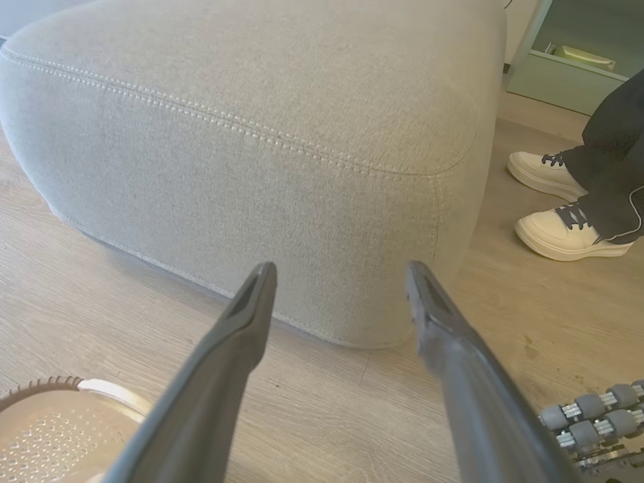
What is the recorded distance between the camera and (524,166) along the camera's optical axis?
0.835 metres

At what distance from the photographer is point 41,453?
1.096 ft

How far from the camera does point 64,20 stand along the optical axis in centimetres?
35.7

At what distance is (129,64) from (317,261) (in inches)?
9.91

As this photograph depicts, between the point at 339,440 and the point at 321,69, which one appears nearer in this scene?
the point at 321,69

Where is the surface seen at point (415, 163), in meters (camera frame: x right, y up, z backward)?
(0.075, 0.063, -0.260)

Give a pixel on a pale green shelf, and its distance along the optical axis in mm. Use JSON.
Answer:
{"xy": [567, 60], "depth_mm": 1156}

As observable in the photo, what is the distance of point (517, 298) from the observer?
0.602m

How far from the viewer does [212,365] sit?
0.239ft

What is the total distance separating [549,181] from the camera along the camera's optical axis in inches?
31.92

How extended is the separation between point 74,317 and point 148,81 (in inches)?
15.61

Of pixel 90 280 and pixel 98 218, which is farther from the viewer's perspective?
pixel 90 280

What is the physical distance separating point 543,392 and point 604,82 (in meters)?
1.302

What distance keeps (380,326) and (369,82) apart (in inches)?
9.60

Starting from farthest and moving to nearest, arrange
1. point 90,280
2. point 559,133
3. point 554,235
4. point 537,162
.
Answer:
point 559,133, point 537,162, point 554,235, point 90,280

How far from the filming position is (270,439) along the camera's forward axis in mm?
423

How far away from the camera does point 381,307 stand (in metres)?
0.324

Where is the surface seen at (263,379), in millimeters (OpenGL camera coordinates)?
(-81, -192, -472)
